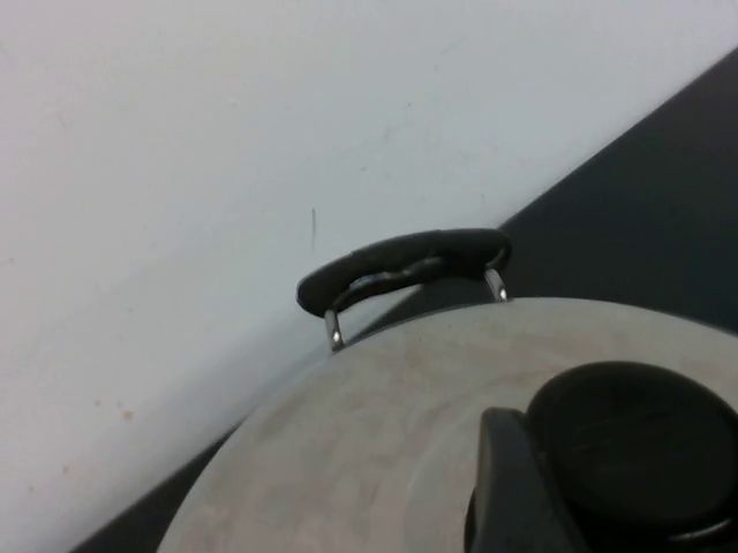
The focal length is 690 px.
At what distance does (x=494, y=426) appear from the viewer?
0.342 ft

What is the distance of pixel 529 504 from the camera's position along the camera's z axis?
0.08 metres

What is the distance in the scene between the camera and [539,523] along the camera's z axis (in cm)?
7.6

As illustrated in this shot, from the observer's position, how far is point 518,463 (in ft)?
0.29

